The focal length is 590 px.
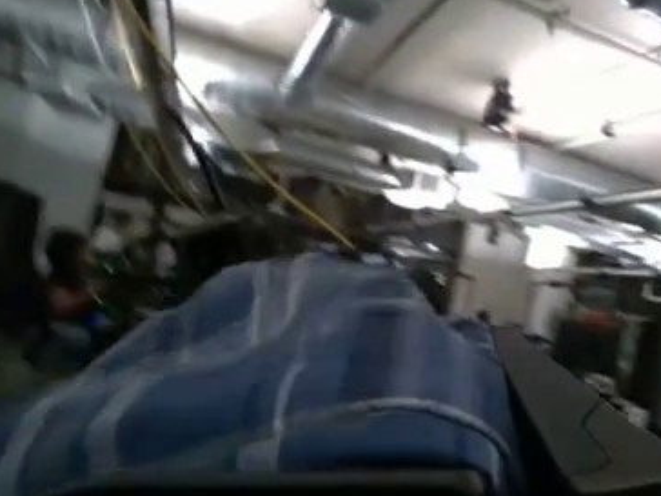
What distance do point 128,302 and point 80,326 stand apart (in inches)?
12.14

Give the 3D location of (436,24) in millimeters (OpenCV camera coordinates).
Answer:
(647, -1352, 3503)

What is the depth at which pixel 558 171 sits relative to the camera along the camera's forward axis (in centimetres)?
468.8

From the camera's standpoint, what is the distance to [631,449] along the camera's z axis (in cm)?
5.8

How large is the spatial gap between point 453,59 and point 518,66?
0.438 metres

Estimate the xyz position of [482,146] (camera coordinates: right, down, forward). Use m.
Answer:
(1.246, -0.833, 4.698)

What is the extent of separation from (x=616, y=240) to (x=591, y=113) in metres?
1.562

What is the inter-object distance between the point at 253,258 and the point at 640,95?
12.641ft

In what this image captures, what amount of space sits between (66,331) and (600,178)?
408.8 cm

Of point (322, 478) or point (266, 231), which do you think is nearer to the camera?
point (322, 478)

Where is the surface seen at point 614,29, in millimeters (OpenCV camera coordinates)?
(1555, -1201, 3016)

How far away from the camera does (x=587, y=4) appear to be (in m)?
2.890

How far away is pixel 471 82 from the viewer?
13.414ft

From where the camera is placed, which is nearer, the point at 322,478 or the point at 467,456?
the point at 322,478

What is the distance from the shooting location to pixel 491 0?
10.156 feet

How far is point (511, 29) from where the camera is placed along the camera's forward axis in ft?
10.827

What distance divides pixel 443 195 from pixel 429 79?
4.332ft

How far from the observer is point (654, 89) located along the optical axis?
134.91 inches

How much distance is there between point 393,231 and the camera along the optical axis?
5408mm

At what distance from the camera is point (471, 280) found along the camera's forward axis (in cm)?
520.2

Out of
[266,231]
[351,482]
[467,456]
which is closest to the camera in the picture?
[351,482]

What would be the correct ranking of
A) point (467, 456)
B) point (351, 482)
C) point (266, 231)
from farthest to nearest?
point (266, 231), point (467, 456), point (351, 482)

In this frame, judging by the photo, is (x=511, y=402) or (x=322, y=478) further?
(x=511, y=402)
